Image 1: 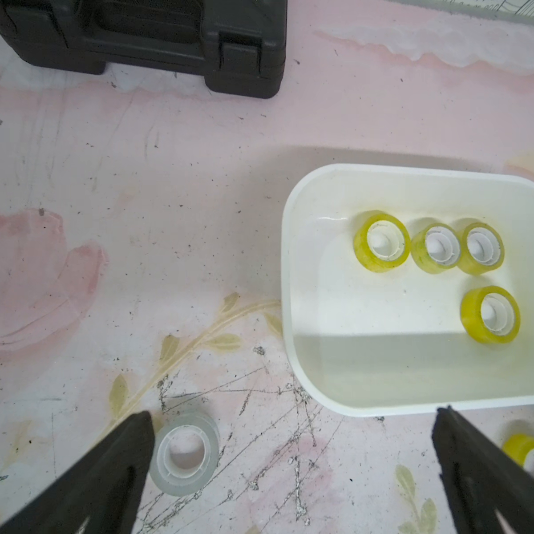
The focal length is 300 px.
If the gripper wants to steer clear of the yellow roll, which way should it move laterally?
left
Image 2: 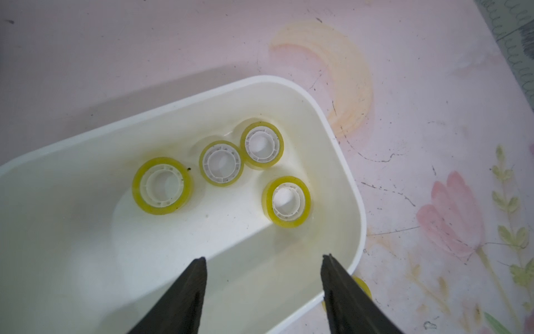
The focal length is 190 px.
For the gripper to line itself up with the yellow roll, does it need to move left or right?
left
